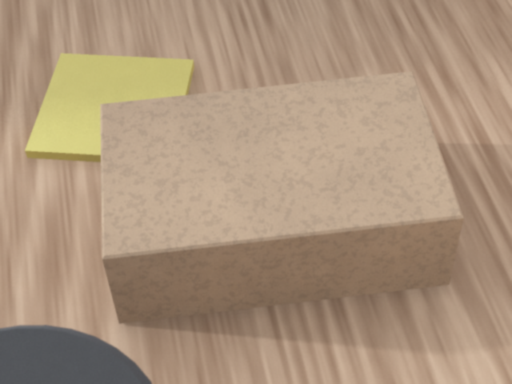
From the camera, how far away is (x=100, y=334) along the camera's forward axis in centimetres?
31.4

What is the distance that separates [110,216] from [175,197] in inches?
0.87

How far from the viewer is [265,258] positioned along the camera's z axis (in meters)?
0.297

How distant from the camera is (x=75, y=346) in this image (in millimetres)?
173

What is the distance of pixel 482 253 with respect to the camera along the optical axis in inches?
13.03

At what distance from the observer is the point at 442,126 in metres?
0.373

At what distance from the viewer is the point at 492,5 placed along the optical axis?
1.385 ft

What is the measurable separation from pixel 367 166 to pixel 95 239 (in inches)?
4.10

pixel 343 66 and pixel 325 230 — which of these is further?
pixel 343 66

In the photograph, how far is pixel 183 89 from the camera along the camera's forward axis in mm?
386

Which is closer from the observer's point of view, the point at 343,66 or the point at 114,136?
the point at 114,136

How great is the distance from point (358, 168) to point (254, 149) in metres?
0.036

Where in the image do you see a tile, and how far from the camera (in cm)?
[91,86], 38.9 cm

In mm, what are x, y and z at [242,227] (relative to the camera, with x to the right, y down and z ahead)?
(-4, 11, 293)

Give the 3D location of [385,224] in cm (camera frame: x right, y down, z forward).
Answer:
(4.1, 1.0, 29.3)

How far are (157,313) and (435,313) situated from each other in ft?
0.309

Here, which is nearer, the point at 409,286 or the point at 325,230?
the point at 325,230

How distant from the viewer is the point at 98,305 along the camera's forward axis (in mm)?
322
